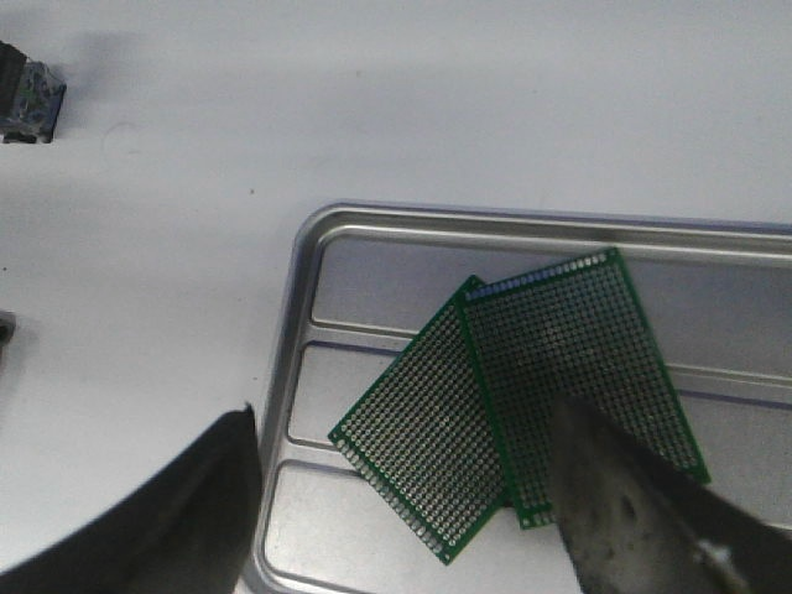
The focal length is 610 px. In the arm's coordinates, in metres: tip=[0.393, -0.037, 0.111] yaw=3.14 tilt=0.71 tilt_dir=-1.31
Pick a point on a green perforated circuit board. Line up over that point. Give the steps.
Green perforated circuit board: pixel (557, 331)
Going straight down, the gripper lands at: (470, 465)
Offset right in the picture ≈ 0.034 m
Offset up in the picture ≈ 0.044 m
Picture right, in the arm's axes = (cos(yaw), sin(yaw)) = (cos(3.14), sin(3.14)) = (-1.000, 0.002)
Picture up, in the arm's axes = (-sin(yaw), cos(yaw)) = (-0.002, -1.000)
Move = offset right * picture right + offset up * picture up = 0.034 * (-1.000, 0.002) + 0.044 * (-0.002, -1.000) = (-0.034, -0.044) m
New position = tip + move = (0.393, -0.037) + (-0.034, -0.044) = (0.359, -0.081) m
Length of the move = sqrt((-0.034)^2 + (-0.044)^2) = 0.056 m
Lined up before the move (within 0.02 m)? 0.056 >= 0.02, so no
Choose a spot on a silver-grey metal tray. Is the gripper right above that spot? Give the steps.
Silver-grey metal tray: pixel (375, 269)
Going straight down, the gripper lands at: (470, 465)
Offset right in the picture ≈ -0.032 m
Offset up in the picture ≈ 0.074 m
Picture right, in the arm's axes = (cos(yaw), sin(yaw)) = (cos(3.14), sin(3.14)) = (-1.000, 0.002)
Picture up, in the arm's axes = (-sin(yaw), cos(yaw)) = (-0.002, -1.000)
Move = offset right * picture right + offset up * picture up = -0.032 * (-1.000, 0.002) + 0.074 * (-0.002, -1.000) = (0.032, -0.074) m
New position = tip + move = (0.393, -0.037) + (0.032, -0.074) = (0.425, -0.111) m
Length of the move = sqrt(0.032^2 + (-0.074)^2) = 0.081 m
Lined up (within 0.02 m)? 0.081 >= 0.02, so no
